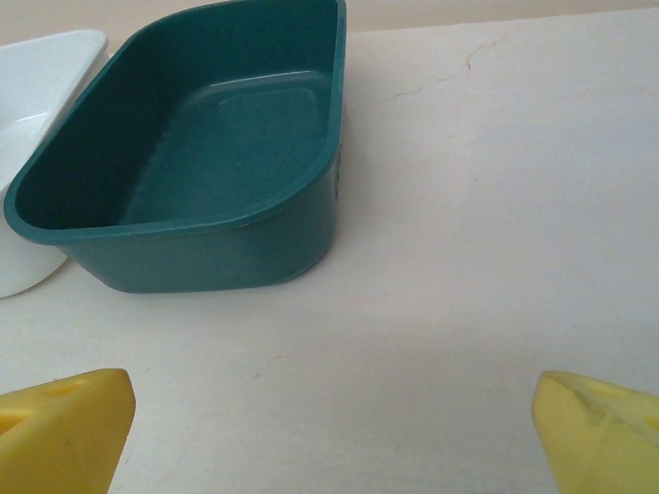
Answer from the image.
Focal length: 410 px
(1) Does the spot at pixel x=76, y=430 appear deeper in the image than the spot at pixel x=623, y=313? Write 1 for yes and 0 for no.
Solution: 0
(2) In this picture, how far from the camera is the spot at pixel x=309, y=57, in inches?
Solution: 13.0 inches.
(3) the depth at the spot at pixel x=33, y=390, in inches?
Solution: 3.1 inches.
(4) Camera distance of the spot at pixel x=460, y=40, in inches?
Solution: 13.8 inches.
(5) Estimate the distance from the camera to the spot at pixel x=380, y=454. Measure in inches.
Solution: 6.0 inches.
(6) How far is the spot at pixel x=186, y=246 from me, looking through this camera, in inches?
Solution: 6.6 inches.
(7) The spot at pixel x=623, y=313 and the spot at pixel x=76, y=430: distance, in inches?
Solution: 7.8 inches.
